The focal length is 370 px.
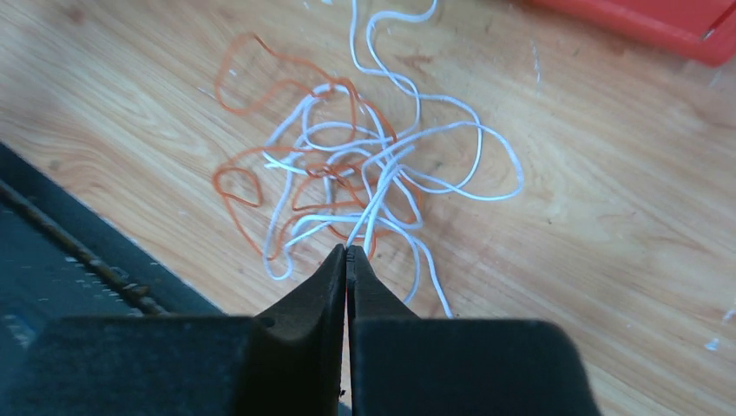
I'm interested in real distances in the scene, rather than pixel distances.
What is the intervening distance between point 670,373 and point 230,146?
0.289m

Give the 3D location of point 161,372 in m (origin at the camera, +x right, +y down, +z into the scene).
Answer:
(-0.017, 0.014, 0.030)

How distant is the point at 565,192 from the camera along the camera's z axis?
0.687ft

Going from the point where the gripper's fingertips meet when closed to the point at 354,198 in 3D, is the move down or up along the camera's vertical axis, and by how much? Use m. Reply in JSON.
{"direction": "up", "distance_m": 0.024}

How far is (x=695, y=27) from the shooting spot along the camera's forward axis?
169mm

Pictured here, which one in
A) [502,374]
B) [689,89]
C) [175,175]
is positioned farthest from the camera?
[175,175]

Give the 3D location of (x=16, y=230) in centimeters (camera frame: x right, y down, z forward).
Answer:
(-26.8, 1.9, 28.5)

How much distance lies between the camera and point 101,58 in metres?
0.275

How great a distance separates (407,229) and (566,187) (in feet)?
0.304

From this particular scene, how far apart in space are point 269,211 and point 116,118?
0.459 ft

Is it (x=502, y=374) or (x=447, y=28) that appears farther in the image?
(x=447, y=28)

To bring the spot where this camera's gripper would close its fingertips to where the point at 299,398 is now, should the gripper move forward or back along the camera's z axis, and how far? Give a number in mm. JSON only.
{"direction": "back", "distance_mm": 94}

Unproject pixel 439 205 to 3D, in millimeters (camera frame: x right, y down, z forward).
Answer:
(45, 0, 222)

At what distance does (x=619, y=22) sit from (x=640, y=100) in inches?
1.88

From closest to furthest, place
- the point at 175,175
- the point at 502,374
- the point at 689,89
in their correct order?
the point at 502,374
the point at 689,89
the point at 175,175

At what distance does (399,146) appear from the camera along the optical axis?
0.228 m

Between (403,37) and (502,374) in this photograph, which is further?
(403,37)

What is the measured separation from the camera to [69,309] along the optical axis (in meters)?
0.272

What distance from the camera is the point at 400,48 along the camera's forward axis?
0.759 ft

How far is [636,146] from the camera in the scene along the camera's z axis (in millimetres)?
203

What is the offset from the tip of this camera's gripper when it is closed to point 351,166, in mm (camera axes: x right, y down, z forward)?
(-2, -44, 84)

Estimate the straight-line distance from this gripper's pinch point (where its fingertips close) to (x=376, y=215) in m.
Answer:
0.081

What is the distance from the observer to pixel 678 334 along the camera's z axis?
196mm

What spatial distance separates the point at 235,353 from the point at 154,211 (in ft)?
0.877

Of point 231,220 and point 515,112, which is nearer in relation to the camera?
point 515,112

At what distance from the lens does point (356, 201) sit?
232mm

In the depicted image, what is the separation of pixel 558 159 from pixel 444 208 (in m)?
0.069
